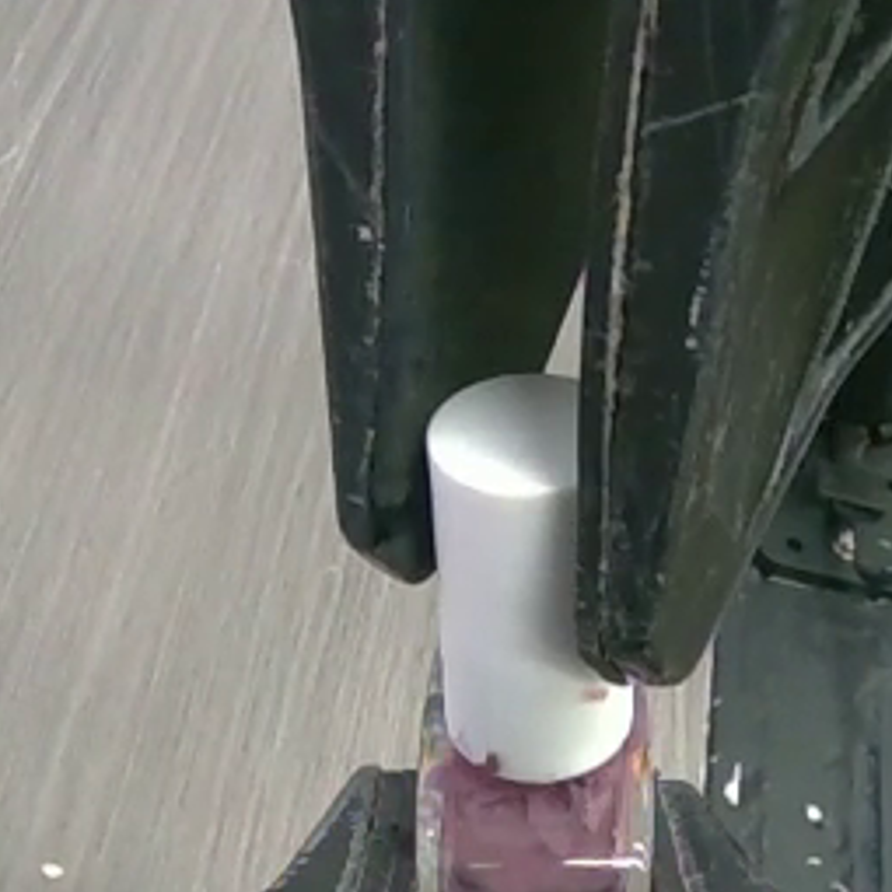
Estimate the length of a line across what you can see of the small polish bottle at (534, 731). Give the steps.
Real size: about 1.9 cm
Edges: (425, 731), (645, 731)
Apparent size = 645 - 425 = 220 px
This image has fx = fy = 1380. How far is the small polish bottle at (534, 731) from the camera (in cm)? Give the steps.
Depth = focal length * real size / apparent size = 1380 * 1.9 / 220 = 11.9 cm
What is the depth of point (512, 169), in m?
0.102
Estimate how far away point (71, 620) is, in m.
0.426
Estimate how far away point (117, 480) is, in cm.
45.6
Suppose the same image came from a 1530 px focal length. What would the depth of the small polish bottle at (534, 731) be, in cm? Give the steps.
Depth = focal length * real size / apparent size = 1530 * 1.9 / 220 = 13.2 cm
